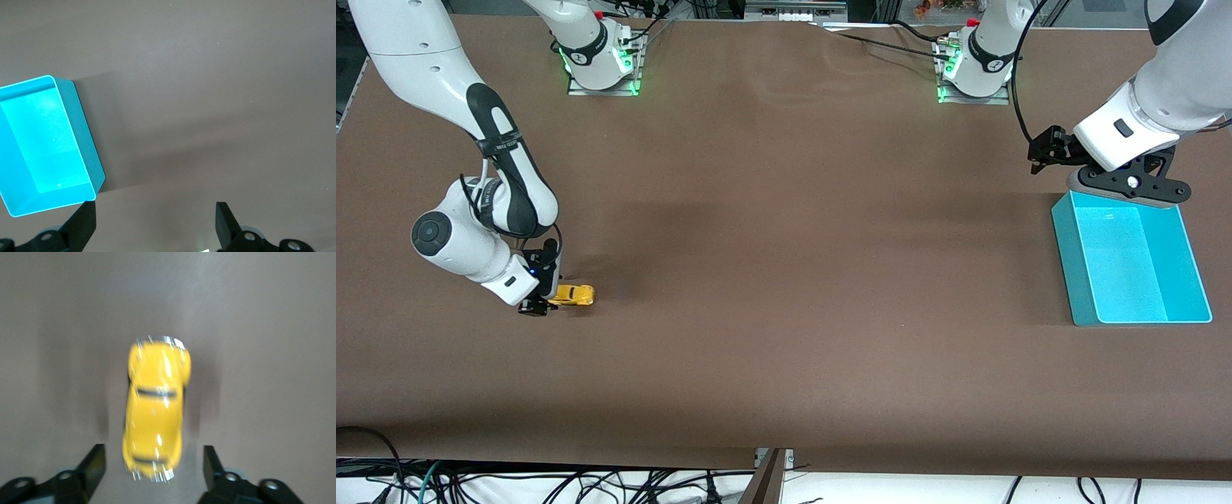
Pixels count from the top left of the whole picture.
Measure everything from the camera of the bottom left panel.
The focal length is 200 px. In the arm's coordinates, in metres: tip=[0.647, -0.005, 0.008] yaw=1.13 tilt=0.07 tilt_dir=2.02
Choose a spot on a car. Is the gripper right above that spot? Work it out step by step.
Car: at (156, 415)
Where the gripper would land: (155, 452)
Offset right in the image ≈ 0.001 m
Offset up in the image ≈ 0.037 m
Image right, in the arm's axes = (cos(yaw), sin(yaw)) = (cos(1.13), sin(1.13)) = (0.427, 0.904)
Image up, in the arm's axes = (-sin(yaw), cos(yaw)) = (-0.904, 0.427)
Move = offset right × image right + offset up × image up = 0.001 × (0.427, 0.904) + 0.037 × (-0.904, 0.427) = (-0.033, 0.017) m
Goal = tip + move = (0.647, -0.005) + (-0.033, 0.017) = (0.614, 0.012) m
Distance to move = √((-0.033)² + 0.017²) = 0.037 m
Lined up (within 0.02 m)? 0.037 ≥ 0.02, so no
